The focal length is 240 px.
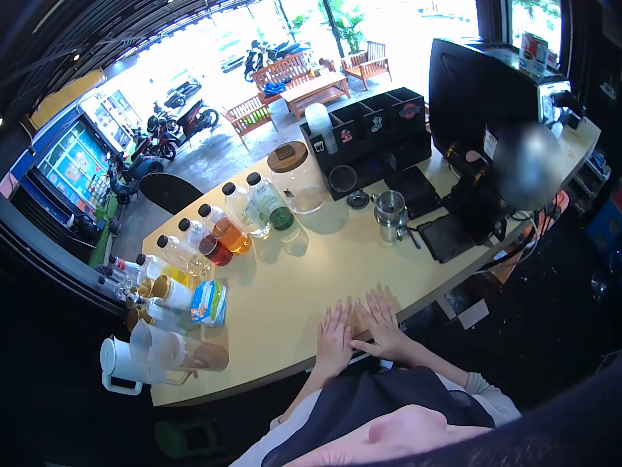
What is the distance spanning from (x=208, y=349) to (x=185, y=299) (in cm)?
18.1

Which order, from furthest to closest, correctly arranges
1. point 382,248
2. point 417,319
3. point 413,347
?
point 417,319, point 382,248, point 413,347

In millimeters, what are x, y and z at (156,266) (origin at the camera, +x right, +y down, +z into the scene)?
(-540, 110, 700)

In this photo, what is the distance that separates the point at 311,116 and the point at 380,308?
547 mm

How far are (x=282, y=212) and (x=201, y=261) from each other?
351 millimetres

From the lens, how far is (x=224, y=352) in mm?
617

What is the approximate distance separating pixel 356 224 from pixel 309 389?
49.2cm

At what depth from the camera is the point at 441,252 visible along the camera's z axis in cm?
59.4

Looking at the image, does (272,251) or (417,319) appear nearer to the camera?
(272,251)

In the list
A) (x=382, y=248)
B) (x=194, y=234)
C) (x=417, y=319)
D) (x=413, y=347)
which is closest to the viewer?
(x=413, y=347)

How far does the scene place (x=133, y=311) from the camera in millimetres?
606

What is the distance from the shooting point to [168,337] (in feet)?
1.54

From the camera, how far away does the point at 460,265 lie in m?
0.56

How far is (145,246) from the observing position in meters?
1.02

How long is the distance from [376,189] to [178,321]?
2.623 ft

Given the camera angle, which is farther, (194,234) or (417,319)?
(417,319)

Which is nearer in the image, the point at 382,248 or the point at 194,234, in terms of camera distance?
the point at 382,248

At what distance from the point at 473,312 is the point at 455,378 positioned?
2.691 feet

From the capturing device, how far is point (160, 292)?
2.014 feet

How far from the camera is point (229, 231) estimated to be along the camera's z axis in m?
0.74

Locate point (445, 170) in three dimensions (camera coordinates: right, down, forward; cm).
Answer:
(49.2, -23.5, 75.7)

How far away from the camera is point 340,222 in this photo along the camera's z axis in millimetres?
752

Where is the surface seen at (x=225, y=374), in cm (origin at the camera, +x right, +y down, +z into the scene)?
(-26.4, 42.2, 60.0)
